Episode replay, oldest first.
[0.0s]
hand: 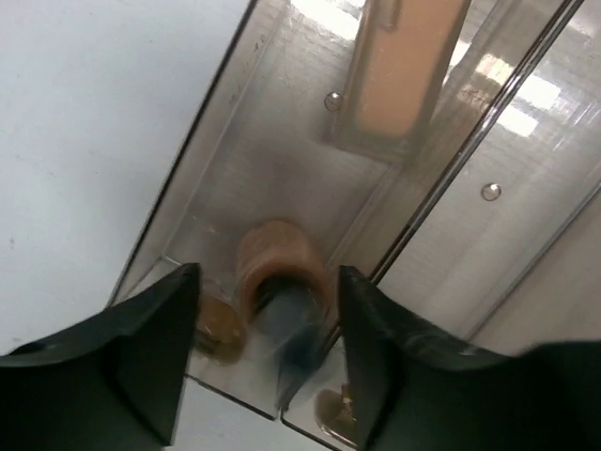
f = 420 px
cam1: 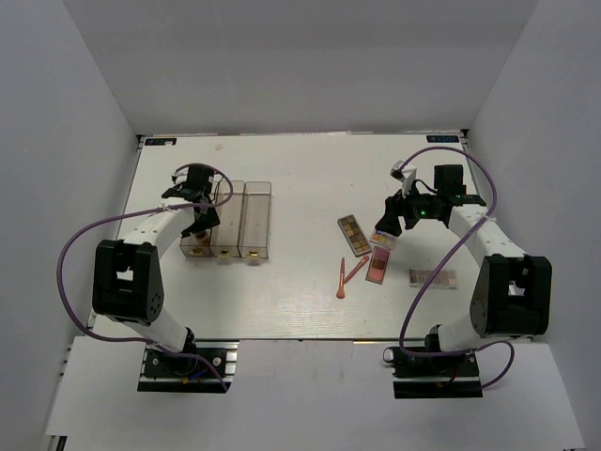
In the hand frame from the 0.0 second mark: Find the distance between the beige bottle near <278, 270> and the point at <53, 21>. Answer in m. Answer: 0.154 m
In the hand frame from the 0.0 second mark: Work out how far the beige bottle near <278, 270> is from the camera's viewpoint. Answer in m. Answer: 0.153 m
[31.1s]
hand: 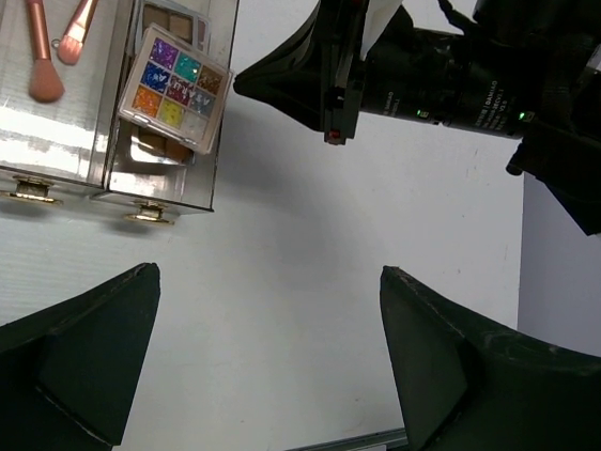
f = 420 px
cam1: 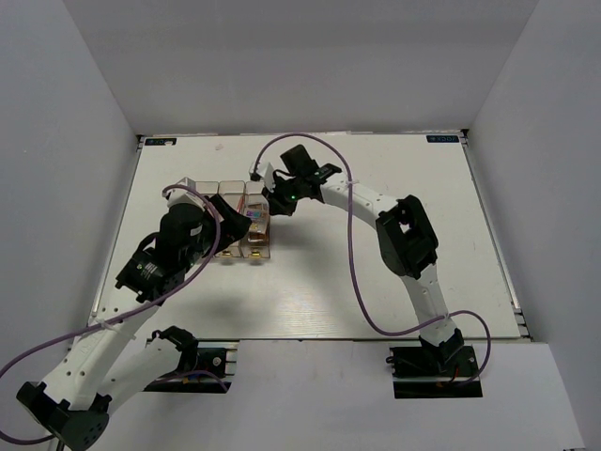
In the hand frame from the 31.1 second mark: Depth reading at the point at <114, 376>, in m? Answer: 0.110 m
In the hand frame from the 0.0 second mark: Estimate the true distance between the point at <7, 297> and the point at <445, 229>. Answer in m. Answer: 0.243 m
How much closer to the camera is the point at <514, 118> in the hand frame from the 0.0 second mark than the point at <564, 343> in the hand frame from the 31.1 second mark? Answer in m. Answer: 0.550 m
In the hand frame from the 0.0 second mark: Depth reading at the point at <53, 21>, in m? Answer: 0.184 m
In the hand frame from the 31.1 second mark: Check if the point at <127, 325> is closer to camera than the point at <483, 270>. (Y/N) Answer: Y
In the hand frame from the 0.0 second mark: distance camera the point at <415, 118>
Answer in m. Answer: 0.157 m
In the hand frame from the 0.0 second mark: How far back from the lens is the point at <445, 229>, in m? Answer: 0.201 m
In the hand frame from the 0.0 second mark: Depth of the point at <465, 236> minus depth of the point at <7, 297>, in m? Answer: -0.032 m
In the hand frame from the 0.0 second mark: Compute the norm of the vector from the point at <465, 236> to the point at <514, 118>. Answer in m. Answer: 0.056 m
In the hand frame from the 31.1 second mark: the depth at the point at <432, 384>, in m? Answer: 0.097 m
